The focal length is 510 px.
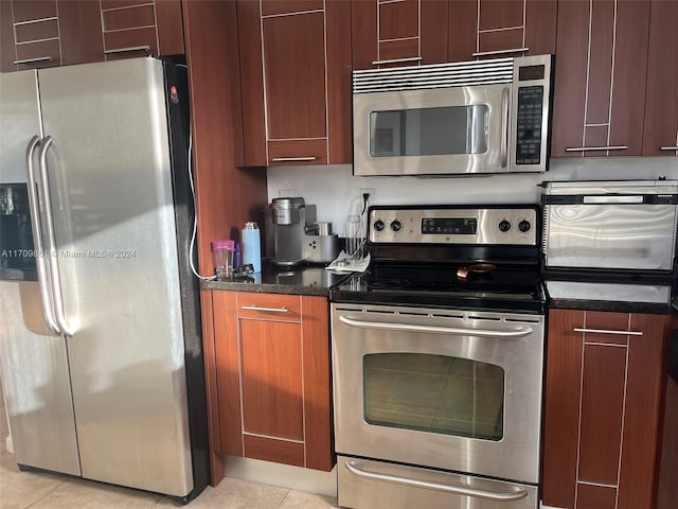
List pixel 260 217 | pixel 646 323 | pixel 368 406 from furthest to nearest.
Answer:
pixel 260 217 > pixel 368 406 > pixel 646 323

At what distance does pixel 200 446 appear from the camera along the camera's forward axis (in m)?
2.15

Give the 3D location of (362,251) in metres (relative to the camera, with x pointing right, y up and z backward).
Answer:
(0.11, 0.01, -2.42)

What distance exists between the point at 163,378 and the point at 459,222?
139 centimetres

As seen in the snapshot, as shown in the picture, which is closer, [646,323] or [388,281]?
[646,323]

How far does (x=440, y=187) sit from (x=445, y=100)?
49cm

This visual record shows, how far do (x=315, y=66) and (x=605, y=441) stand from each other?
181 cm

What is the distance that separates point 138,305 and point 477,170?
143 cm

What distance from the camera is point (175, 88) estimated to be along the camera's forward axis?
194 cm

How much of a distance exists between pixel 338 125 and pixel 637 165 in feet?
4.11

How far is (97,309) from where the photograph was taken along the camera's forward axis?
6.72 ft

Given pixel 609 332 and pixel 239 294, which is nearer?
pixel 609 332

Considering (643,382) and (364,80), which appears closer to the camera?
(643,382)

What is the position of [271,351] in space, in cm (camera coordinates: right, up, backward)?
(-27, -39, -204)

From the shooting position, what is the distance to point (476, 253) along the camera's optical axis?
2.21 m

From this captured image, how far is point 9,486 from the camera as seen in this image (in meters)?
2.28

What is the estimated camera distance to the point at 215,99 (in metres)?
2.13

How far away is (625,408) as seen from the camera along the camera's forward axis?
1664 mm

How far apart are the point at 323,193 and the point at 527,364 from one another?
1284 millimetres

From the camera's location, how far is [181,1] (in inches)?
77.5

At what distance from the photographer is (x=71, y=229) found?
2016 millimetres

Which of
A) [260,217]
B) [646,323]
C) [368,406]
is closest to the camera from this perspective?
[646,323]

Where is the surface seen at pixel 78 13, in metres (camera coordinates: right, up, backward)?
(-1.09, 1.01, -2.12)
